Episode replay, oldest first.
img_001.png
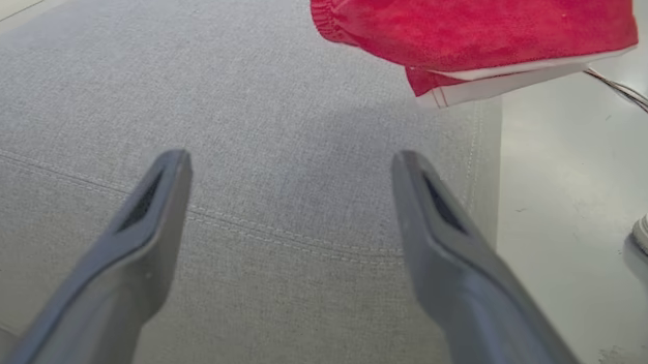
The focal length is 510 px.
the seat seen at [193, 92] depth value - 40.8 cm
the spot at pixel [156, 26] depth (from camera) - 48.3 cm
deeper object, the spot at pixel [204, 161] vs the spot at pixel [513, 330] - the spot at pixel [204, 161]
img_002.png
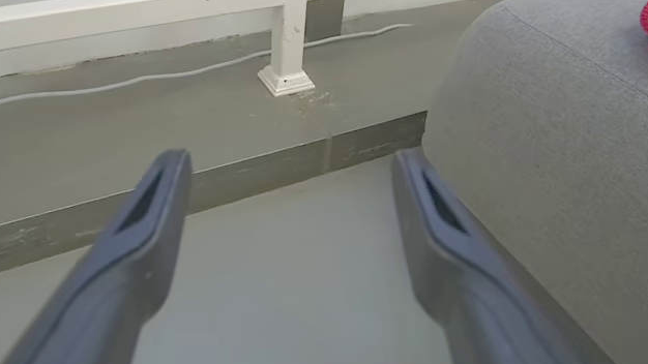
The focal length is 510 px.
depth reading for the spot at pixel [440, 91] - 59.7 cm
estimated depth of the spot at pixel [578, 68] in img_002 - 45.7 cm
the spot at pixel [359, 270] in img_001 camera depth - 33.5 cm
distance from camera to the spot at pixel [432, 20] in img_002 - 103.4 cm
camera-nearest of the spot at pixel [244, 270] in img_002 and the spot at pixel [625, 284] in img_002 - the spot at pixel [625, 284] in img_002
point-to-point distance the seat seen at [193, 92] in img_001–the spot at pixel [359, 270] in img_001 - 19.9 cm
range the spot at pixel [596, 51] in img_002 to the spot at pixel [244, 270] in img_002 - 44.3 cm
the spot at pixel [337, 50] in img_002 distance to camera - 90.9 cm
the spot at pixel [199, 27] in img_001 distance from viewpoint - 48.6 cm
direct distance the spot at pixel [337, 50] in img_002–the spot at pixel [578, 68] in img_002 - 51.3 cm
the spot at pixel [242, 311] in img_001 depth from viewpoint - 35.1 cm
